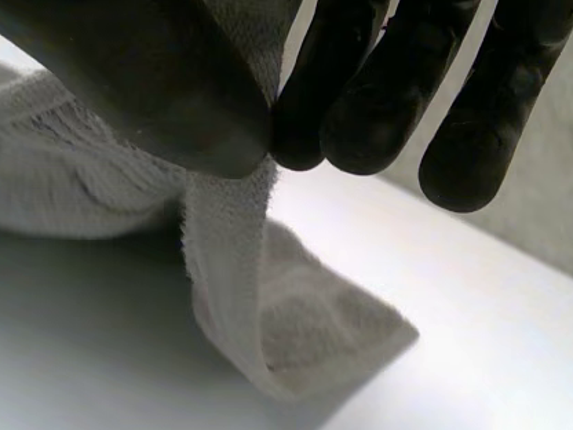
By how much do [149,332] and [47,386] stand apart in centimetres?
7.1

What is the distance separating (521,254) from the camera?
0.665 metres

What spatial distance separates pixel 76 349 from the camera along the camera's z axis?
1.025 ft

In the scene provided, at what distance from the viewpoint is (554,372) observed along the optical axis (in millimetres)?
436

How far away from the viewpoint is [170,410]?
28.9 cm

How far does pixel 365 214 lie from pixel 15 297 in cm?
39.1

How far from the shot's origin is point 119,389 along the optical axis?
0.961ft

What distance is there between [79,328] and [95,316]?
15mm

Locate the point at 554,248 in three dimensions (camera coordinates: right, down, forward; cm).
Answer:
(32.6, 4.1, 65.4)

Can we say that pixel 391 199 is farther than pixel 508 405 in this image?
Yes

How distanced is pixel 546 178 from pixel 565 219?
54 millimetres

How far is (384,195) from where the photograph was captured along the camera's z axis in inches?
27.59

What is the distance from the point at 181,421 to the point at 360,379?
0.124 m

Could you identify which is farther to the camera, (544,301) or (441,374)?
(544,301)

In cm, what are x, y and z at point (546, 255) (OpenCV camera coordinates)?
(31.9, 5.0, 66.1)

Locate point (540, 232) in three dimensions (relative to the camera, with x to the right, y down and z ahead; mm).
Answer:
(311, 21, 659)

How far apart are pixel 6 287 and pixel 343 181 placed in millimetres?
442

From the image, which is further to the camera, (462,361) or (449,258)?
(449,258)

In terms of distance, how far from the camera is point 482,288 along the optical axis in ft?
1.785

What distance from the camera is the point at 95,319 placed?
0.338m

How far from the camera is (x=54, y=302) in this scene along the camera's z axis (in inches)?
13.48
